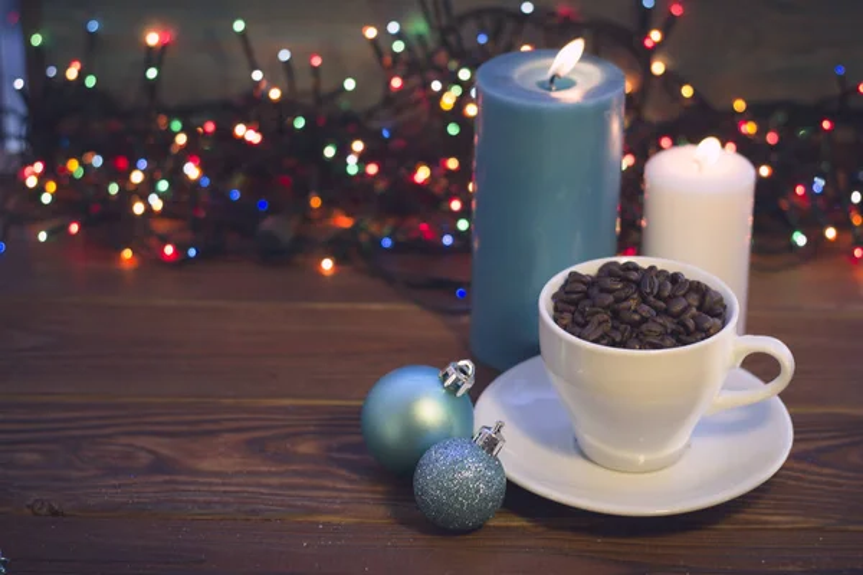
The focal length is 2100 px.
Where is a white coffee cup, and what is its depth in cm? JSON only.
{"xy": [649, 381], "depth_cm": 89.1}
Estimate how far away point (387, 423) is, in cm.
93.9
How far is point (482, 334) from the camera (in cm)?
105.0
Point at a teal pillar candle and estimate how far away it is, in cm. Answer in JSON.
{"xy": [540, 189], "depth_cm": 100.1}
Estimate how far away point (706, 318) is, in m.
0.907
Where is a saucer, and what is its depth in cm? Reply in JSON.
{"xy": [610, 492], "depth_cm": 92.3}
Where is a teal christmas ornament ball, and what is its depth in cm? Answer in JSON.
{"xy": [416, 413], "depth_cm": 93.5}
